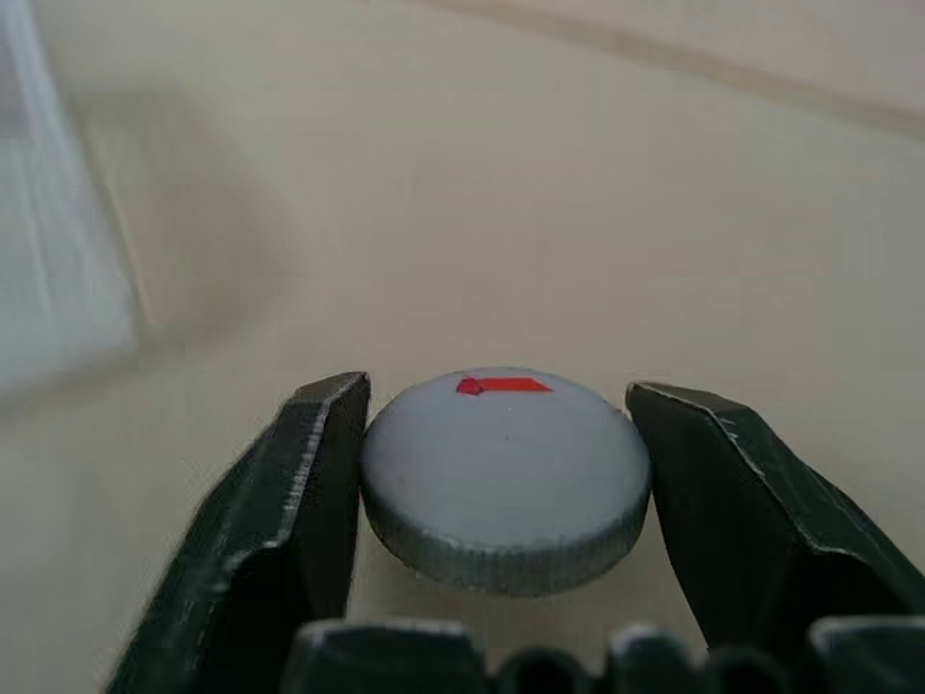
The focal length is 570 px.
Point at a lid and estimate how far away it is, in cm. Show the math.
Location: (505, 474)
Opposite edges: (363, 482), (651, 482)
Size in the image = 651 - 363 = 288 px
True size: about 4.2 cm
Depth = focal length * true size / size in the image = 570 * 4.2 / 288 = 8.3 cm
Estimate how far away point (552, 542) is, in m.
0.071
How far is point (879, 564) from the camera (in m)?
0.057
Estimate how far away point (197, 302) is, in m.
0.146
